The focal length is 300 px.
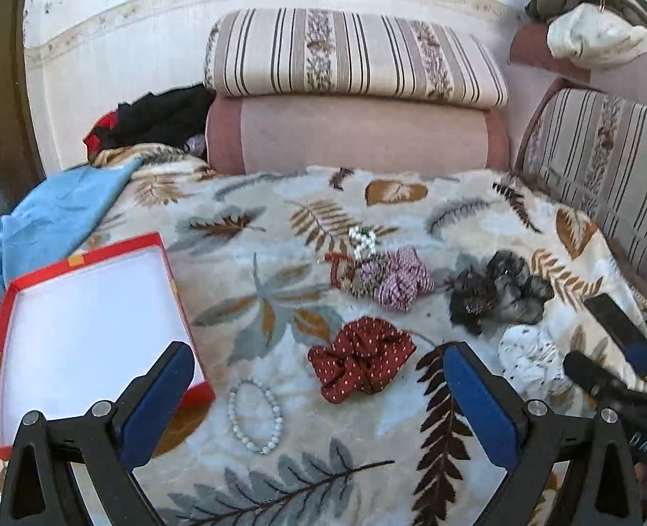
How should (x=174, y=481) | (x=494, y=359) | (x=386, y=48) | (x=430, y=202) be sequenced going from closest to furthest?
(x=174, y=481)
(x=494, y=359)
(x=430, y=202)
(x=386, y=48)

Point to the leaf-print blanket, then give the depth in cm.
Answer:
(419,490), 15.5 cm

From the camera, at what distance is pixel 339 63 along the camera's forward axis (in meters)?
0.582

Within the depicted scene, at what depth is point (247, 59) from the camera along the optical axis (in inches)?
22.76

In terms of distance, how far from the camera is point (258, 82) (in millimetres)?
580

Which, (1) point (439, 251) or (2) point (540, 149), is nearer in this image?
(1) point (439, 251)

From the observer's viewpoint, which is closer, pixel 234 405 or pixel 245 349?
pixel 234 405

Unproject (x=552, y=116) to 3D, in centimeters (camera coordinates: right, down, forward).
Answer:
(60.1, -37.8, 53.2)

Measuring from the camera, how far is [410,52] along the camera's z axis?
595 millimetres

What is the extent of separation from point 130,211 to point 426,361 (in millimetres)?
684

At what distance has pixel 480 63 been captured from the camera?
1.960 ft

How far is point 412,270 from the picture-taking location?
0.340 meters

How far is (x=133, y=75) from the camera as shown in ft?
2.398

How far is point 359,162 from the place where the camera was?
0.679 metres

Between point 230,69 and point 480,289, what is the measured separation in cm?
68.8

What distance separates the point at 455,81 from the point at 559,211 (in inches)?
15.47

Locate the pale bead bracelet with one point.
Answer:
(255, 416)

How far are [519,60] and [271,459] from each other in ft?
3.660

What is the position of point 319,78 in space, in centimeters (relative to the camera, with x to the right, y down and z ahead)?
(-0.9, -41.6, 57.7)
